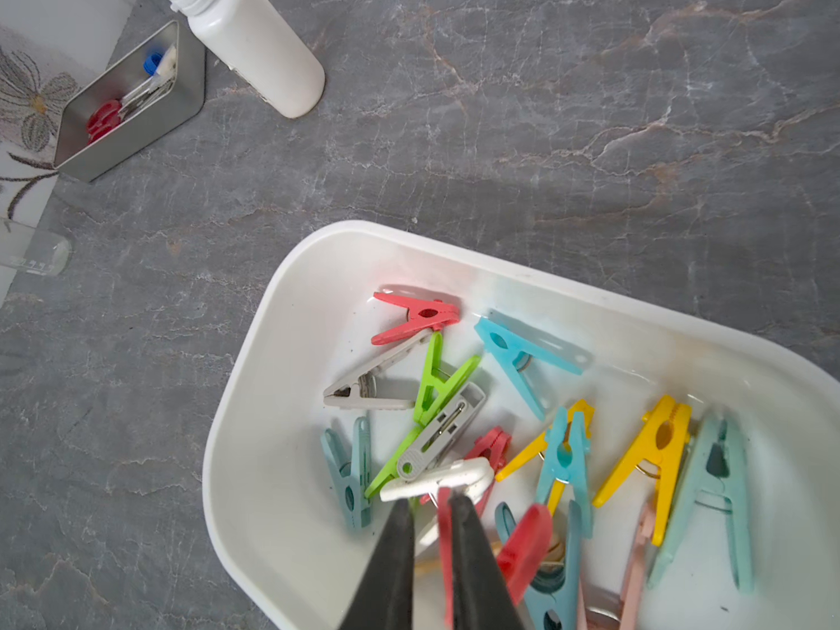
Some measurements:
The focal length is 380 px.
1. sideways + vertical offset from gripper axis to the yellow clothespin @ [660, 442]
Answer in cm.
right by 9.9 cm / down by 3.2 cm
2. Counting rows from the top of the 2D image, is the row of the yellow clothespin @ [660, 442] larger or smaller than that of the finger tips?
smaller
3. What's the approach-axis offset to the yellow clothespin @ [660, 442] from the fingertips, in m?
0.059 m
